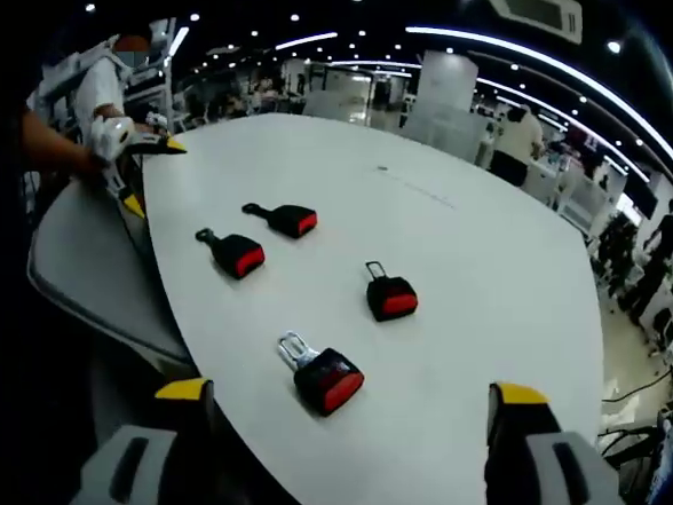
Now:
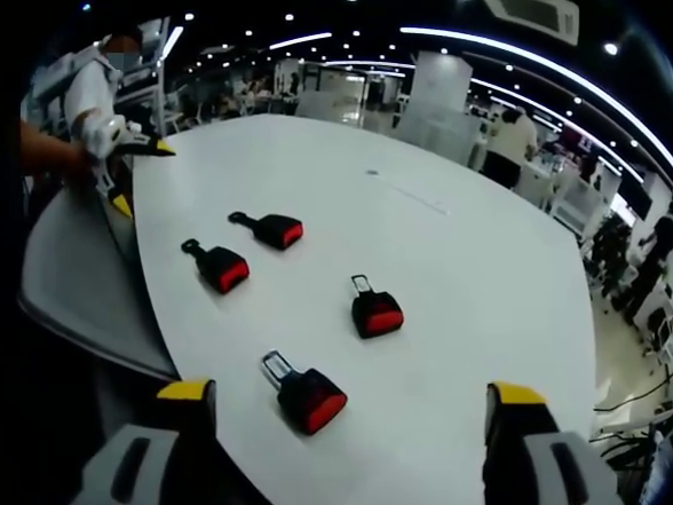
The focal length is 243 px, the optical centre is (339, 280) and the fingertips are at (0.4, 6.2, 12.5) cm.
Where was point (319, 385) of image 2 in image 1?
[336, 364]
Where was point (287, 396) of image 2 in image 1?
[303, 377]
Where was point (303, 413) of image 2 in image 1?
[319, 393]
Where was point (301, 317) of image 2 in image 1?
[317, 301]
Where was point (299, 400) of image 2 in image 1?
[315, 380]
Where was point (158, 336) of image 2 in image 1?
[171, 322]
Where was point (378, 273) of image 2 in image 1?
[391, 260]
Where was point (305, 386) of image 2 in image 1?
[321, 366]
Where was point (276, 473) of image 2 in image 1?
[290, 456]
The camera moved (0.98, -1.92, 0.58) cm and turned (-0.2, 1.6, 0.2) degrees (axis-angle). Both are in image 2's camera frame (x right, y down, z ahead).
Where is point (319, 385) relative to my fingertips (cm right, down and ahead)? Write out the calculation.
In image 1: (336, 364)
Lens distortion: too large to triangulate
Estimated depth ~ 19.9 cm
Right of the camera ~ -1.8 cm
Down from the camera ~ 9.2 cm
Offset = (right, down, depth) - fingertips = (-1.8, 9.2, 19.9) - (0.4, 6.2, 12.5) = (-2.2, 3.0, 7.4) cm
If I closed now, would that point be between the fingertips? no
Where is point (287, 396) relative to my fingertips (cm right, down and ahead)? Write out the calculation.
In image 1: (303, 377)
Lens distortion: too large to triangulate
Estimated depth ~ 19.4 cm
Right of the camera ~ -4.6 cm
Down from the camera ~ 10.3 cm
Offset = (right, down, depth) - fingertips = (-4.6, 10.3, 19.4) - (0.4, 6.2, 12.5) = (-5.0, 4.1, 6.9) cm
If I closed now, would that point be between the fingertips? no
